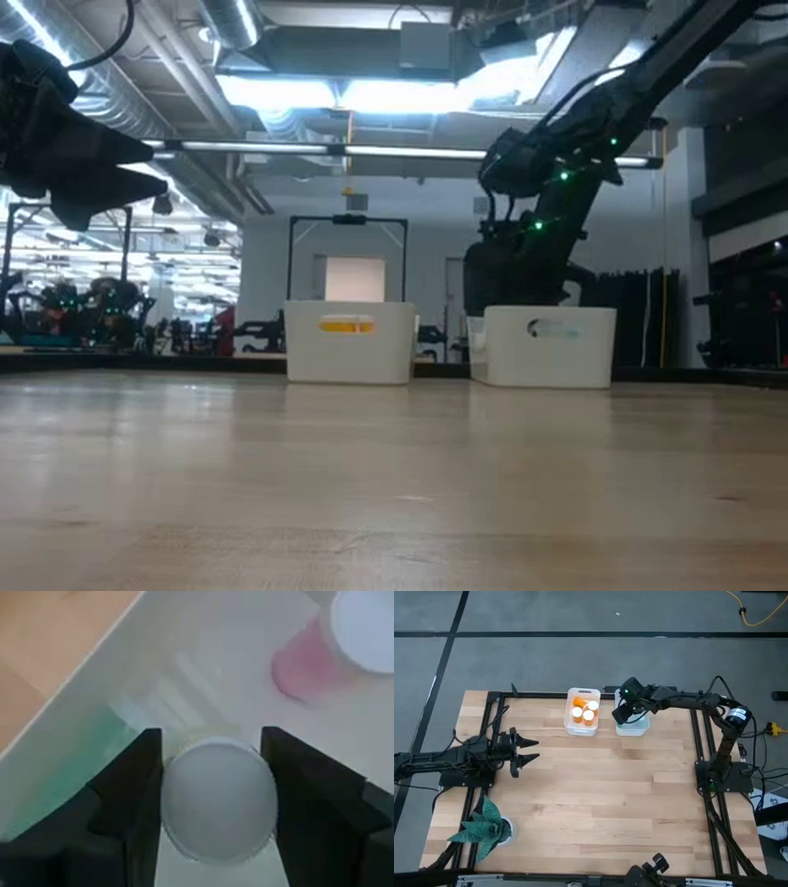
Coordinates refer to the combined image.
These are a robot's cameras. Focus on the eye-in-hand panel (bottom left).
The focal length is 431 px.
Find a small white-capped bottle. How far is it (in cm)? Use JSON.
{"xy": [218, 799], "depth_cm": 9.1}
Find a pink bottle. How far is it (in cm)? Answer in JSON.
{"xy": [351, 637], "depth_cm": 10.3}
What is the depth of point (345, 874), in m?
0.068
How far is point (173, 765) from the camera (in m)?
0.093
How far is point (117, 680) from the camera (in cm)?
15.6
